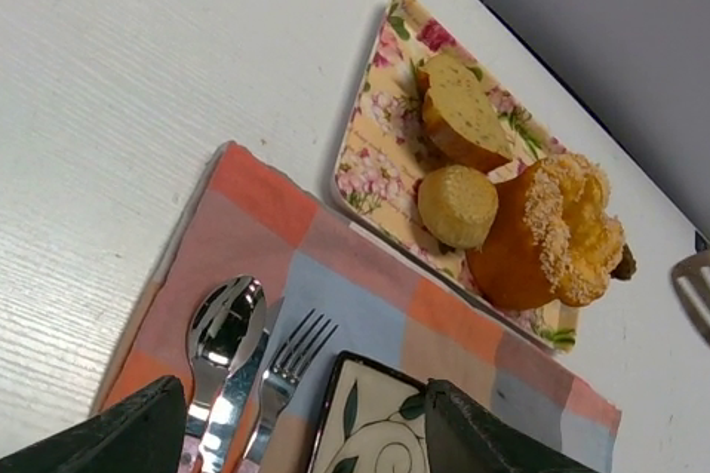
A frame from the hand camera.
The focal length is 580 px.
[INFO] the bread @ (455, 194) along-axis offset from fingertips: 26.9 centimeters
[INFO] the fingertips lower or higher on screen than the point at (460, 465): higher
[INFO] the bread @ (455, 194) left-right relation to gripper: right
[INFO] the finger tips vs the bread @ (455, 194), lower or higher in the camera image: lower
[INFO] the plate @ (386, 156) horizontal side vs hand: right
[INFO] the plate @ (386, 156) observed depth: 44.8 centimeters
